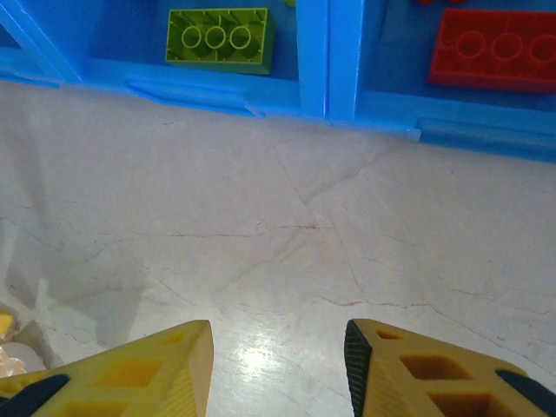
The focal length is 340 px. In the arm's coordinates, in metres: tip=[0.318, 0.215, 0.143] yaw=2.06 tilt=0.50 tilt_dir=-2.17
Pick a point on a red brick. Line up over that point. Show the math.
Red brick: pixel (496, 51)
Where the gripper would land: (327, 259)
Gap right in the picture ≈ 0.087 m
Gap up in the picture ≈ 0.110 m
Picture right, in the arm's axes = (cos(yaw), sin(yaw)) = (cos(2.06), sin(2.06)) = (-0.470, 0.883)
Picture up, in the arm's axes = (-sin(yaw), cos(yaw)) = (-0.883, -0.470)
Move = gap right * picture right + gap up * picture up = 0.087 * (-0.470, 0.883) + 0.110 * (-0.883, -0.470) = (-0.138, 0.025) m
Goal = tip + move = (0.318, 0.215) + (-0.138, 0.025) = (0.180, 0.240) m
Distance to move = sqrt((-0.138)^2 + 0.025^2) = 0.140 m
Lined up to begin with (within 0.02 m)? 0.140 >= 0.02, so no
